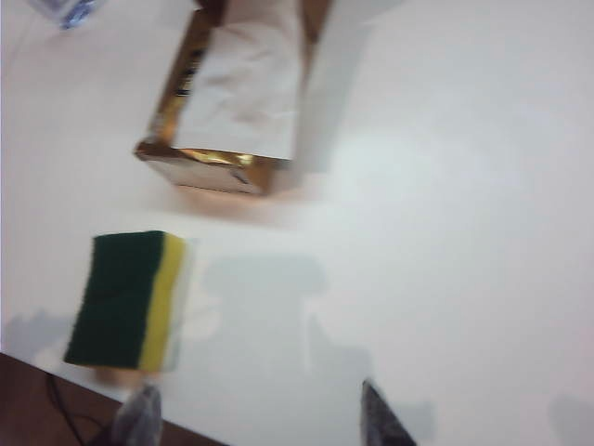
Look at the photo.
Suppose the image were accidentally flipped left-to-right. On which side of centre would the brown cardboard box @ <202, 167> then be, left or right?
(1) right (2) left
(1) right
Measured horizontally, which side edge of the photo is a longer distance from the sponge @ <121, 332>: left or right?
(1) right (2) left
(1) right
In a sideways sweep starting at the far left edge of the camera view, does the gripper line up with the sponge @ <121, 332> after or before its current spot?
(1) after (2) before
(2) before
